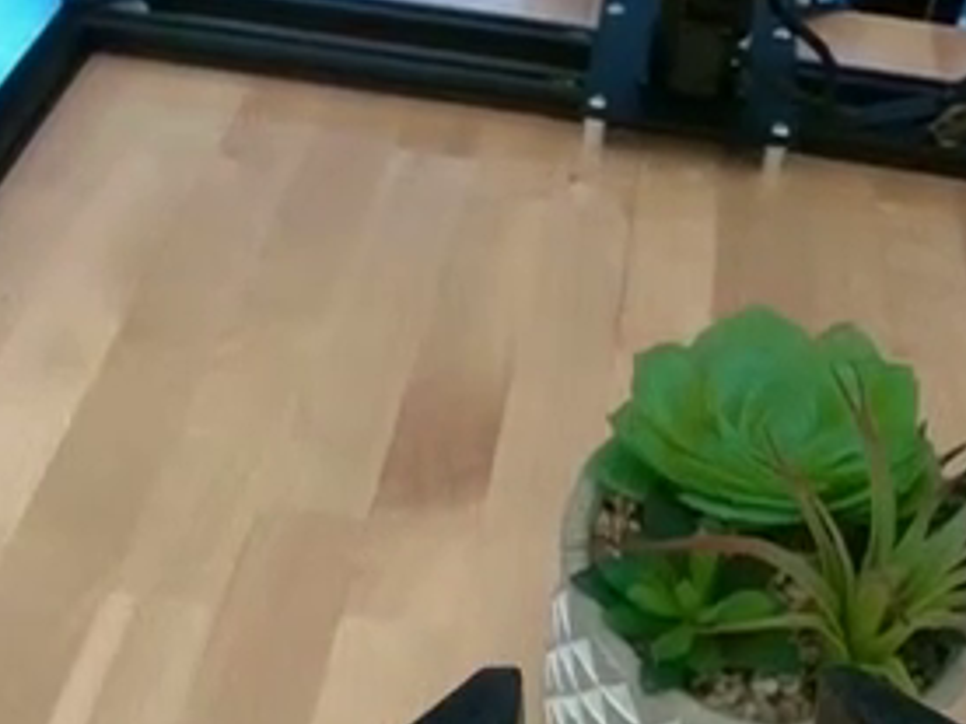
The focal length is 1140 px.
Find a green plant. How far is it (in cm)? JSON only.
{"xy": [733, 417], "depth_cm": 32.9}
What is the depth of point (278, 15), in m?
0.70
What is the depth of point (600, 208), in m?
0.64
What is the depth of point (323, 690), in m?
0.44
